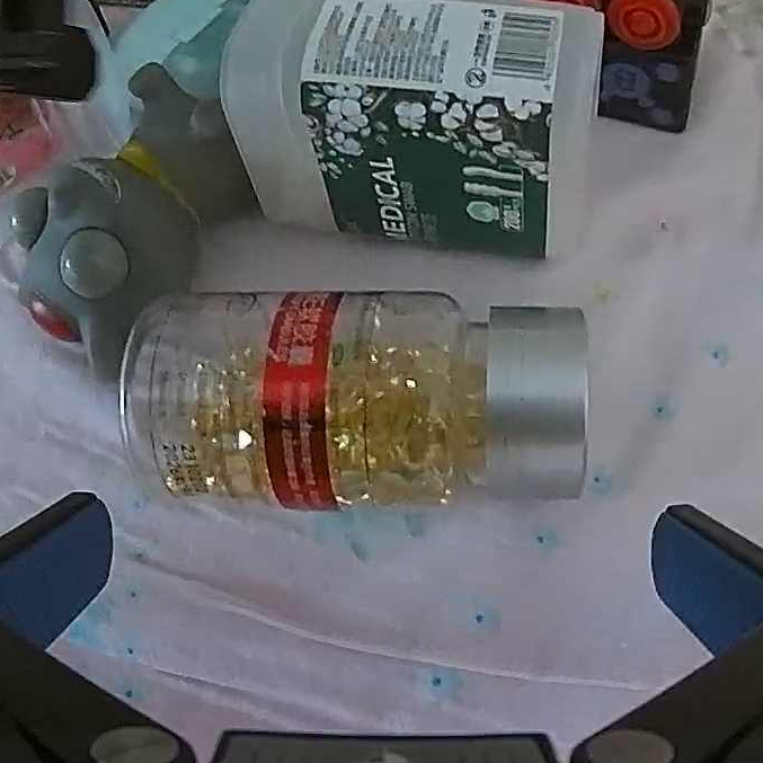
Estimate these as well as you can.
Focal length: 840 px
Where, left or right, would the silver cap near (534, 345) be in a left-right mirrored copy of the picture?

left

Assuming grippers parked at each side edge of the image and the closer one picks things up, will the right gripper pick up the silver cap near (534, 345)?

yes

